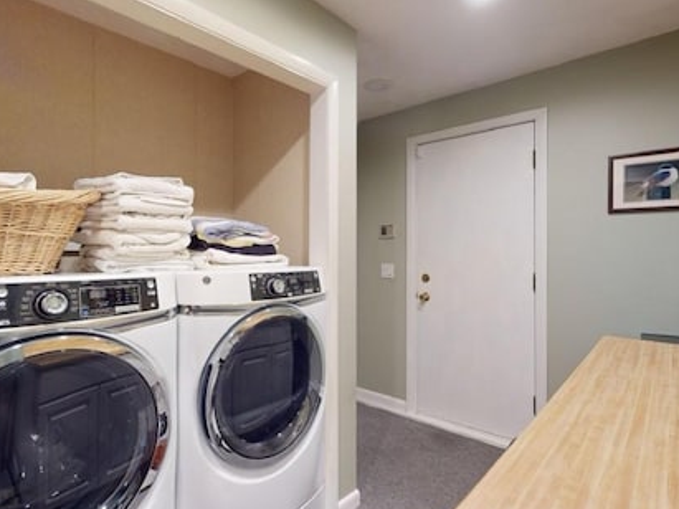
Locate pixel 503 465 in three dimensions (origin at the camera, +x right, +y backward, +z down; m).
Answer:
(0.26, -0.66, 0.34)

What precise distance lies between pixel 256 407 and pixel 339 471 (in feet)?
2.42

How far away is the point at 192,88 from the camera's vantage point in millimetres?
2119

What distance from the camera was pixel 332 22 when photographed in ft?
6.05

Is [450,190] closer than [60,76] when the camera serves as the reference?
No

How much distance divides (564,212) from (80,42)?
2594mm

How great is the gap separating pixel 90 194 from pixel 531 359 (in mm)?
2448

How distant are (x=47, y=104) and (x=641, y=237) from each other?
2861 millimetres

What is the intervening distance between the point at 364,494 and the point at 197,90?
2.27m

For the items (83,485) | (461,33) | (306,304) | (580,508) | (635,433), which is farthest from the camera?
(461,33)

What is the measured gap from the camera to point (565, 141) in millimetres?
2366

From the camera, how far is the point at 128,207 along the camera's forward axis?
1.22 m

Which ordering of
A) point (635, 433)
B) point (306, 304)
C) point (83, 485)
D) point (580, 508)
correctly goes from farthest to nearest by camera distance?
point (306, 304), point (83, 485), point (635, 433), point (580, 508)

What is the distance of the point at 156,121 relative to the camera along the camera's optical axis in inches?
77.4

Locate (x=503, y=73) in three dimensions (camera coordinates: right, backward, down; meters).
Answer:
(0.98, -2.48, -1.09)

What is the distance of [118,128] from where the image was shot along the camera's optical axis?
1.83 m

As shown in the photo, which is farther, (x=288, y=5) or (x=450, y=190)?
(x=450, y=190)

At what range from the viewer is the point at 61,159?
1.66 meters

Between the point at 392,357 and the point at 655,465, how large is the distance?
2.49 metres

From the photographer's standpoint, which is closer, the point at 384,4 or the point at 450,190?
the point at 384,4

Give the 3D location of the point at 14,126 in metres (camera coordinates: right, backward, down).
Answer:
(-1.28, -1.54, -0.50)

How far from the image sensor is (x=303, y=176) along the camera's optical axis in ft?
6.19

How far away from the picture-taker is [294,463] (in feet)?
4.65
